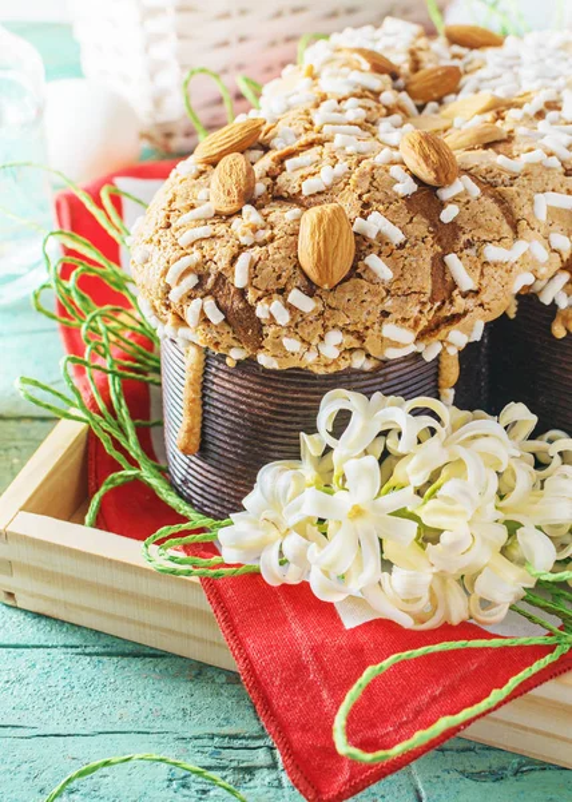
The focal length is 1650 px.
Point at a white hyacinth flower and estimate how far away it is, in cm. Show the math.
Pixel: (412, 511)
Endpoints: (233, 516), (569, 503)
Size in pixels = √((569 − 233)² + (516 − 503)²) = 336 px
Physical size ≈ 8.9 cm
Depth = focal length × physical size / size in pixels = 1650 × 8.9 / 336 = 43.7 cm
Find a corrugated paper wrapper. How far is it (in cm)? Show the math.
Pixel: (274, 415)
Endpoints: (167, 444), (483, 358)
Size in pixels = √((483 − 167)² + (444 − 358)²) = 327 px
Physical size ≈ 9.0 cm
Depth = focal length × physical size / size in pixels = 1650 × 9.0 / 327 = 45.4 cm
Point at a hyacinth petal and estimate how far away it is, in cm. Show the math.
Pixel: (369, 556)
Endpoints: (369, 525), (369, 583)
Size in pixels = 583 − 525 = 58 px
Physical size ≈ 1.5 cm
Depth = focal length × physical size / size in pixels = 1650 × 1.5 / 58 = 42.7 cm
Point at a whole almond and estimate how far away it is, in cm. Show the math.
Pixel: (325, 245)
Endpoints: (325, 203), (326, 289)
Size in pixels = √((326 − 325)² + (289 − 203)²) = 86 px
Physical size ≈ 2.2 cm
Depth = focal length × physical size / size in pixels = 1650 × 2.2 / 86 = 42.2 cm
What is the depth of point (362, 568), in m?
0.425
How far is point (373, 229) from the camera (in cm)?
43.2
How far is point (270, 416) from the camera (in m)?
0.452
